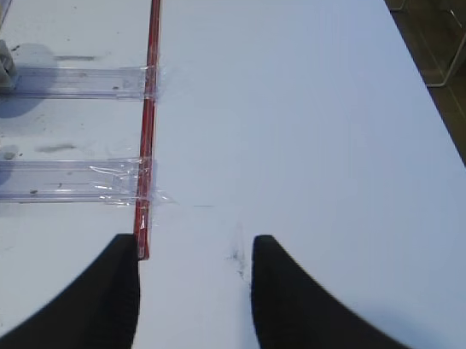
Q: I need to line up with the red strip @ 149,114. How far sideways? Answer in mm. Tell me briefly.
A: Should be 40 mm left.
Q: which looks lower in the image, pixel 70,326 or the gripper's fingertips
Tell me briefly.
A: In the image, pixel 70,326 appears lower than the gripper's fingertips.
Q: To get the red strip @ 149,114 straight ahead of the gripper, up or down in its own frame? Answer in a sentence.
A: It's down.
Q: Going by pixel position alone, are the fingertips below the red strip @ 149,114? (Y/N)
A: Y.
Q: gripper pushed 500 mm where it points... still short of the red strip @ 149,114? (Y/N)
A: N
